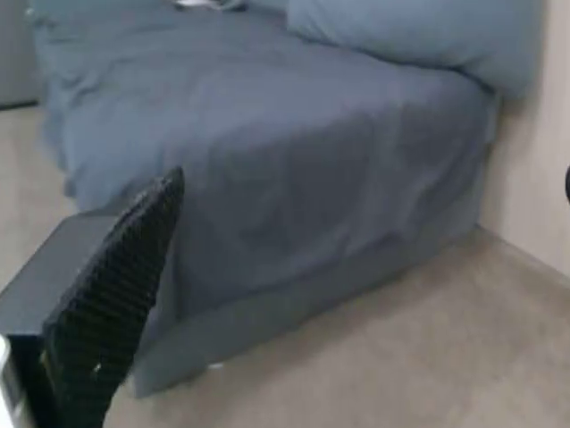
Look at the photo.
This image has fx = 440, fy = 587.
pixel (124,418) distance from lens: 0.688 m
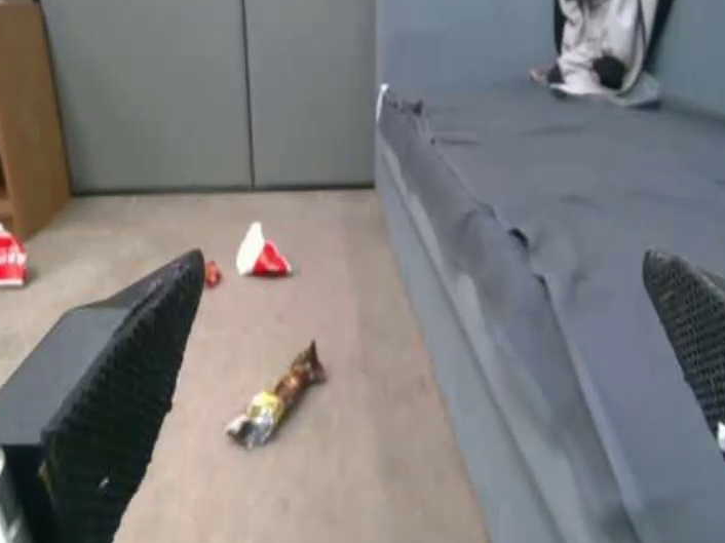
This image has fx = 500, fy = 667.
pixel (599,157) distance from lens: 0.753 m
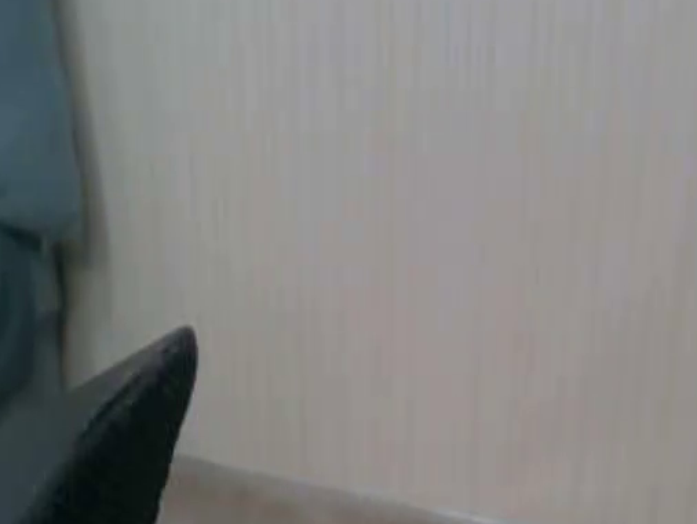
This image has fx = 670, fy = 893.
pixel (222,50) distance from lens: 0.902 m
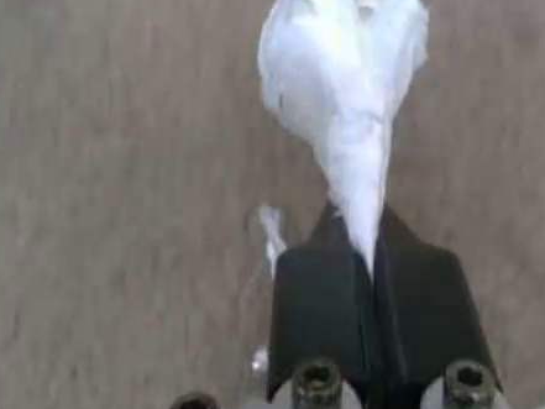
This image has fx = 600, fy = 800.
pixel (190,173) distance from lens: 0.153 m
